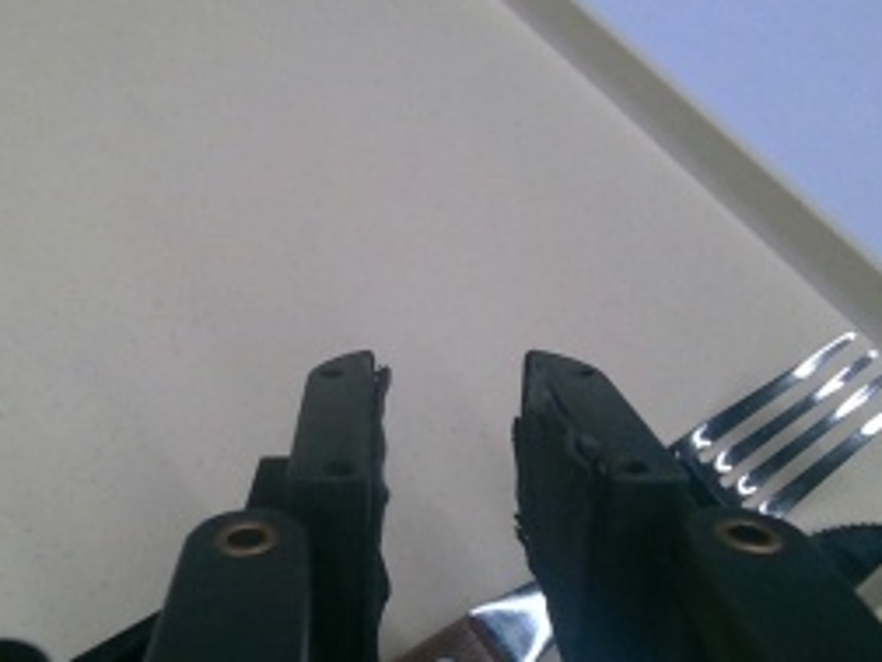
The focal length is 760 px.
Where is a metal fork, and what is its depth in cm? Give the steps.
Location: (743, 450)
Edge pixels: (765, 386), (835, 469)
Apparent size = sqrt((835 - 765)^2 + (469 - 386)^2) = 109 px
Actual size: about 2.3 cm
Depth = focal length * actual size / apparent size = 760 * 2.3 / 109 = 16.0 cm
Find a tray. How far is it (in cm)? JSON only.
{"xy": [57, 187], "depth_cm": 17.2}
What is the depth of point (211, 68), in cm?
20.4
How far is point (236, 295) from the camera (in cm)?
16.4
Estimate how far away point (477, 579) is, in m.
0.14
